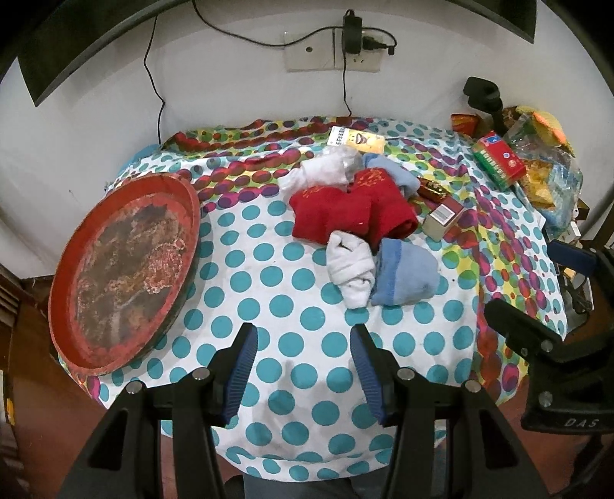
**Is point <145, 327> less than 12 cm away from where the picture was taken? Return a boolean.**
False

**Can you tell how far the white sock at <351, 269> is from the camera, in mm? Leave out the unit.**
210

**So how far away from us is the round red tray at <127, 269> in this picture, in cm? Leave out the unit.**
27.1

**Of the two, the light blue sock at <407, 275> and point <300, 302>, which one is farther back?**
point <300, 302>

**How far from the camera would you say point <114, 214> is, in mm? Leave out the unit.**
333

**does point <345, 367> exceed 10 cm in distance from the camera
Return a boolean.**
True

